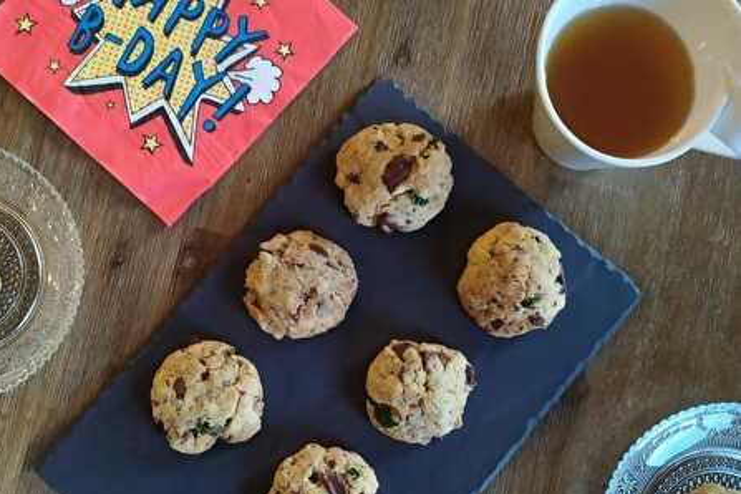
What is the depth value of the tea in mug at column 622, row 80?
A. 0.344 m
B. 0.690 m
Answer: B. 0.690 m
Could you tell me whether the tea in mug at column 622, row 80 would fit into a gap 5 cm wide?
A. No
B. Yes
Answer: A. No
